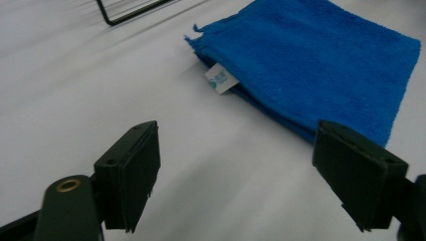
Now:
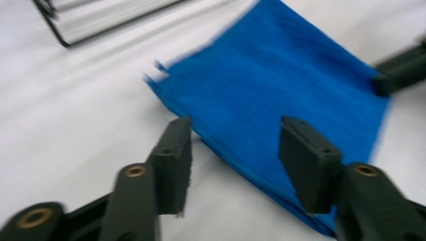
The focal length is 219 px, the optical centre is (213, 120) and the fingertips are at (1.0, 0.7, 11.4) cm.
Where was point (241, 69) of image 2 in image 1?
[271, 32]
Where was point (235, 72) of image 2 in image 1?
[266, 34]
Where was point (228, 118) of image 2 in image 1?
[261, 71]
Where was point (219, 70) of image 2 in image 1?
[251, 33]
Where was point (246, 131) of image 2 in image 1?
[279, 82]
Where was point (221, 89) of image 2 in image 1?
[253, 49]
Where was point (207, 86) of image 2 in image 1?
[240, 46]
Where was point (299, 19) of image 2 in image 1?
out of view
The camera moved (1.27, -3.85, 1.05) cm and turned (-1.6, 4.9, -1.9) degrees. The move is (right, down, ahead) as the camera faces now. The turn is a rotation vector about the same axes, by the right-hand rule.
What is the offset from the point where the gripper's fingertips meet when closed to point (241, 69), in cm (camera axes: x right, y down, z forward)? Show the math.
Match in image 1: (271, 32)
Lens distortion: small
Without the rotation = (271, 32) rotated by (1.6, -4.9, 1.9) degrees = (255, 28)
Shift in y = 28 − 69 = -41 px
Pixels from centre = 28 − 120 = -92 px
Depth = (focal length × move down − pixels from centre × move ahead) / shift = (219 × (-3.85) − (-92) × 1.05) / (-41) = (-843.15 − (-96.6)) / (-41) = -746.55 / (-41) = 18.2 cm
Right of the camera = (x − centre x) × depth / focal length = (241 − 213) × 18.2 / 219 = 2.3 cm
Down from the camera = (y − centre y) × depth / focal length = (69 − 120) × 18.2 / 219 = -4.2 cm
From the fingertips = (right, down, depth) − fingertips = (2.3, -4.2, 18.2) − (1.0, 0.7, 11.4) = (1.3, -4.9, 6.8) cm
Between the fingers? no
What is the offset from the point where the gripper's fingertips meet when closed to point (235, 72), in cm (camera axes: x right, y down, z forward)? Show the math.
Match in image 1: (266, 34)
Lens distortion: small
Without the rotation = (266, 34) rotated by (1.6, -4.9, 1.9) degrees = (250, 30)
Shift in y = 30 − 72 = -42 px
Pixels from centre = 30 − 120 = -90 px
Depth = (focal length × move down − pixels from centre × move ahead) / shift = (219 × (-3.85) − (-90) × 1.05) / (-42) = (-843.15 − (-94.5)) / (-42) = -748.65 / (-42) = 17.8 cm
Right of the camera = (x − centre x) × depth / focal length = (235 − 213) × 17.8 / 219 = 1.8 cm
Down from the camera = (y − centre y) × depth / focal length = (72 − 120) × 17.8 / 219 = -3.9 cm
From the fingertips = (right, down, depth) − fingertips = (1.8, -3.9, 17.8) − (1.0, 0.7, 11.4) = (0.8, -4.6, 6.4) cm
Between the fingers? no
